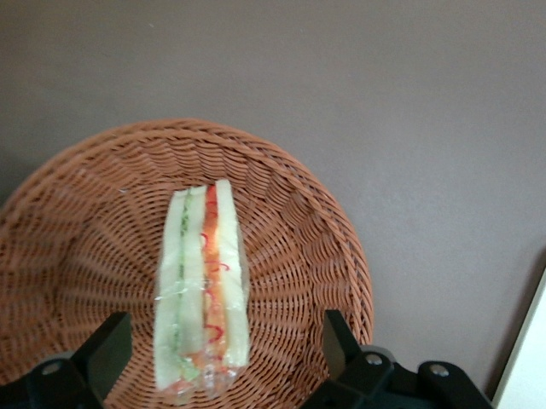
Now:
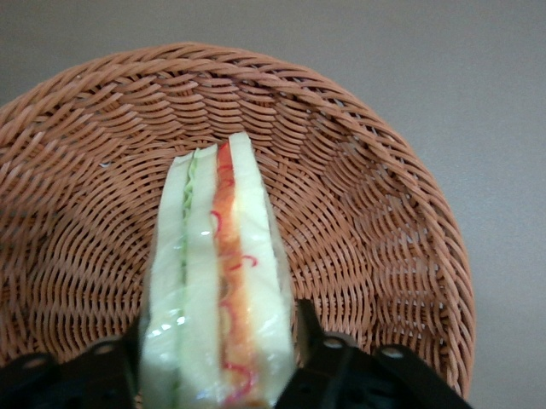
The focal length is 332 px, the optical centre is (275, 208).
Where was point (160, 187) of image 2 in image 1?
[162, 211]
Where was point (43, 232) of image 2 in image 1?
[73, 235]
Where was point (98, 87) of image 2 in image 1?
[127, 143]
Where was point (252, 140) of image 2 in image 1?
[232, 183]
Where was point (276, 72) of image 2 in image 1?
[250, 143]
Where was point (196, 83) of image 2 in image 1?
[194, 145]
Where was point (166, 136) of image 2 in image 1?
[170, 174]
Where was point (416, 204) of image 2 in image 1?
[338, 242]
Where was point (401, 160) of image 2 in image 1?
[331, 211]
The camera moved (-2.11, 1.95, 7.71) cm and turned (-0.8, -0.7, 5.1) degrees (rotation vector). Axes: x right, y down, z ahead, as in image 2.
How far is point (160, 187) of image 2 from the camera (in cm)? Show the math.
In image 1: (162, 211)
Lens distortion: small
Corrected for the turn = (162, 211) rotated by (0.8, 0.7, -5.1) degrees = (167, 216)
Disparity in y = 216 - 187 = 29 px
Pixels from centre = 216 - 208 = 8 px
Depth = (focal length × move down - pixels from centre × move ahead) / disparity = (332 × 1.95 - 8 × 7.71) / 29 = (647.4 - 61.68) / 29 = 585.72 / 29 = 20.2 cm
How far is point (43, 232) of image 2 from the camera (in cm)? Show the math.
In image 1: (73, 235)
Lens distortion: small
Corrected for the turn = (73, 235) rotated by (0.8, 0.7, -5.1) degrees = (82, 248)
Disparity in x = 82 - 43 = 39 px
Pixels from centre = 82 - 275 = -193 px
Depth = (focal length × move right - pixels from centre × move ahead) / disparity = (332 × (-2.11) - (-193) × 7.71) / 39 = (-700.52 - (-1488.03)) / 39 = 787.51 / 39 = 20.2 cm
